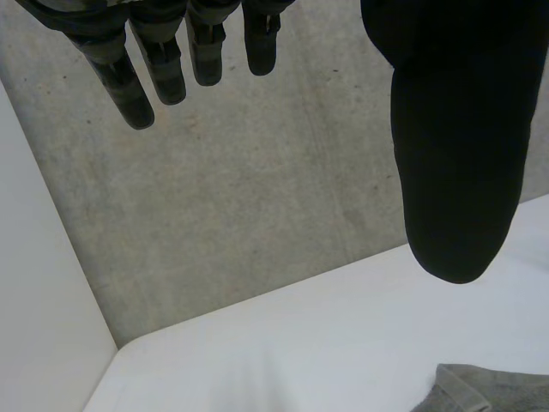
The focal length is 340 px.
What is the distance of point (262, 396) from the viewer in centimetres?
45.5

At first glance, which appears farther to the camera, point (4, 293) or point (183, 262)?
point (183, 262)

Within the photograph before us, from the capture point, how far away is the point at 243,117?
713 millimetres

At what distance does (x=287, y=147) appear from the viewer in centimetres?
73.5

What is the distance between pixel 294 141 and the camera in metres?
0.735

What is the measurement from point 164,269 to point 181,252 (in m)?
0.053

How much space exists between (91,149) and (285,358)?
21.82 inches

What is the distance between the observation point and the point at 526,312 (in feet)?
1.484

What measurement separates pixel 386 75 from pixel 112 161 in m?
0.616

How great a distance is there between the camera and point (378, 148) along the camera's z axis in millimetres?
762

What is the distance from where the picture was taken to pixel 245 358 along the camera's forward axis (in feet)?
1.813

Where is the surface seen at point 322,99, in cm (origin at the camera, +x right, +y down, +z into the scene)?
(10.1, -23.8, 72.9)

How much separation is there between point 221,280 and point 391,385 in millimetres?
444

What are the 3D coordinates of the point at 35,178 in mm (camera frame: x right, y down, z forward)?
(-475, -61, 661)

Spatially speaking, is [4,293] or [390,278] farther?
[390,278]

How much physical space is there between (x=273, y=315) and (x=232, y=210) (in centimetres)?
23.7

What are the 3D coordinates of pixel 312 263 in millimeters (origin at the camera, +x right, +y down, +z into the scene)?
(87, 128, 782)

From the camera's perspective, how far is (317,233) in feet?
2.537

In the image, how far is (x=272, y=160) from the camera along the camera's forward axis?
73.5 centimetres

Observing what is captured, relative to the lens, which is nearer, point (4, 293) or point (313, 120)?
point (4, 293)

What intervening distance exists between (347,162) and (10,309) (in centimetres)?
66.2
